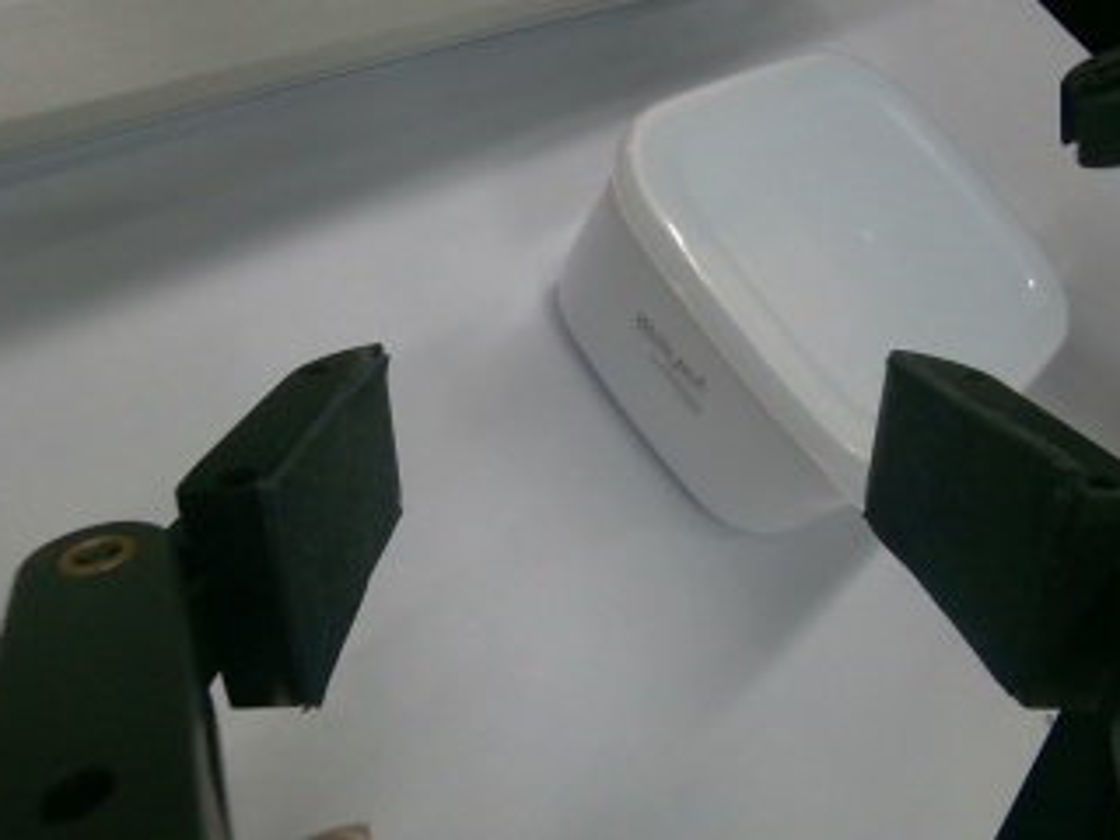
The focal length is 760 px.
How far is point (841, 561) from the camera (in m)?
0.231
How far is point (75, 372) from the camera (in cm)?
16.9
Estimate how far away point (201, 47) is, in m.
0.205
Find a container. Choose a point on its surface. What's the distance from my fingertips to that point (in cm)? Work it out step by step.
Where the fingertips would meet: pixel (618, 387), depth ~ 10.8 cm
Container: pixel (799, 246), depth ~ 18.6 cm
Forward = object depth - fingertip depth = 18.6 - 10.8 = 7.8 cm
Right of the fingertips ~ 4.8 cm
Down from the fingertips ~ -3.8 cm
Straight-line distance = sqrt(forward**2 + right**2 + down**2) = sqrt(7.8**2 + 4.8**2 + (-3.8)**2) = 9.9 cm
